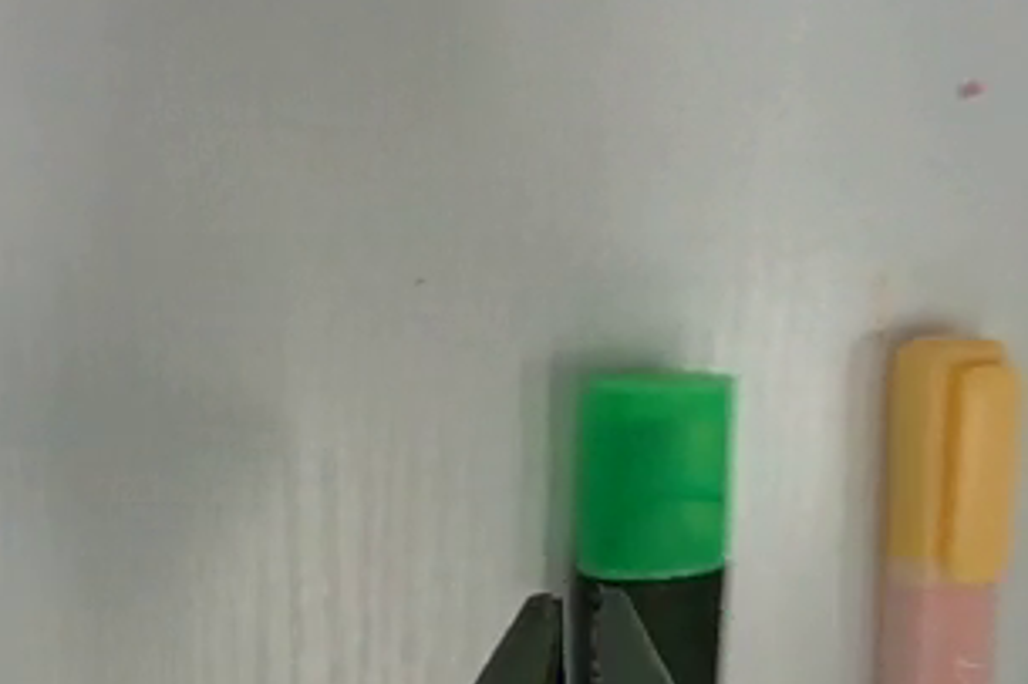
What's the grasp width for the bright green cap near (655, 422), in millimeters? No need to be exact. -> 25 millimeters
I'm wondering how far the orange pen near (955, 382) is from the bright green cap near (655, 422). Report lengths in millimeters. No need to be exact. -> 62 millimeters
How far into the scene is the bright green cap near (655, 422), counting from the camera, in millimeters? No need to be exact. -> 215 millimeters
